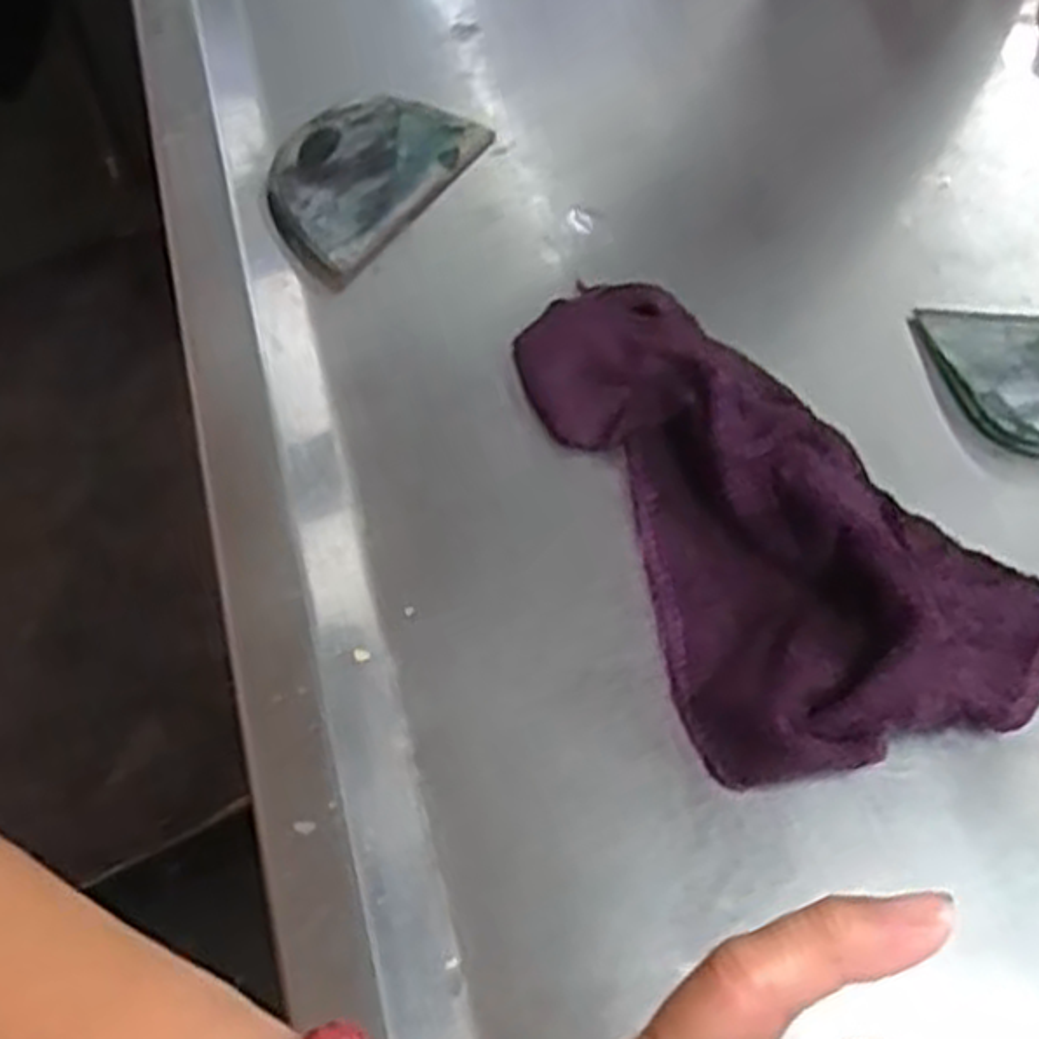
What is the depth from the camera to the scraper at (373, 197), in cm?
47.0
